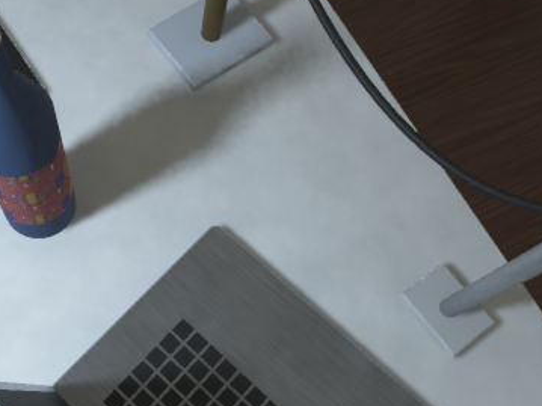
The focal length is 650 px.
From the lens, point x=92, y=215 is about 26.5 inches away.
The vector from point x=201, y=329 to point x=429, y=267 has a length of 10.0 inches.
Looking at point x=160, y=367 and point x=429, y=267, what sits nearer the lens is point x=160, y=367.
Between point x=201, y=329 and point x=358, y=151, the more distant from the lens is point x=358, y=151.
